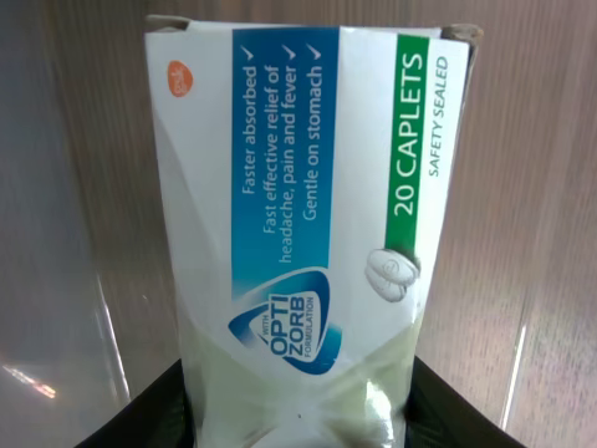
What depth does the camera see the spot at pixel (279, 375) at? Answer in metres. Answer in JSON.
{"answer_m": 0.065}
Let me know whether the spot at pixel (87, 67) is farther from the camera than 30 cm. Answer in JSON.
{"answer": false}
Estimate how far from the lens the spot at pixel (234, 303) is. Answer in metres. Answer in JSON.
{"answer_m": 0.064}
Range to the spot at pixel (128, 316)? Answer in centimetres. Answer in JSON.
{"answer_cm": 15.7}
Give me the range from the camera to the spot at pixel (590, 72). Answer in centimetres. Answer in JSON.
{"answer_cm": 13.8}
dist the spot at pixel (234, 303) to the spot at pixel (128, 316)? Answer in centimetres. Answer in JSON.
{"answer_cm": 11.1}
